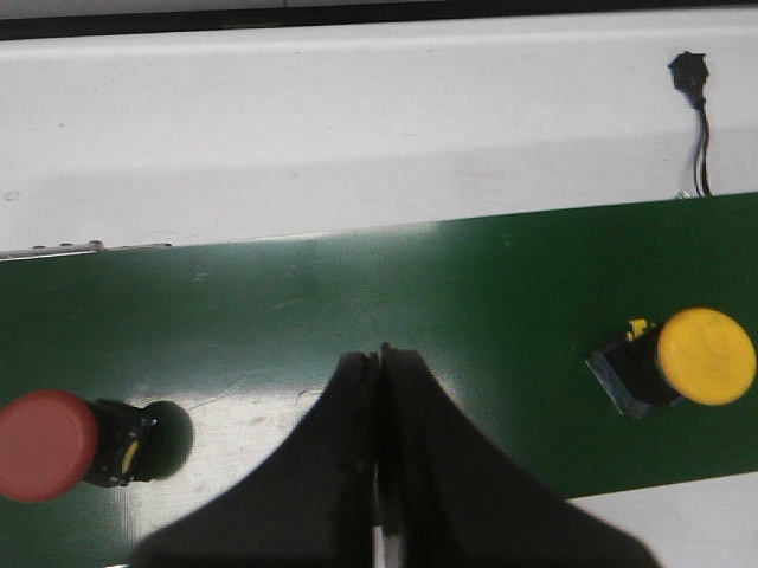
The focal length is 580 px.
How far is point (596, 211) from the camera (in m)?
0.317
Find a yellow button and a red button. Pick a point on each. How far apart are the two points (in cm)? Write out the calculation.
Yellow button: pixel (706, 354), depth ≈ 22.8 cm
Red button: pixel (49, 426), depth ≈ 21.1 cm
Gap across the image ≈ 24.7 cm
Depth gap = 22.8 - 21.1 = 1.7 cm
Straight-line distance = sqrt(gap across the image^2 + depth gap^2) = sqrt(24.7^2 + 1.7^2) = 24.8 cm
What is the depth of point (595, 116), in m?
0.414
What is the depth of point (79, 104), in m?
0.393
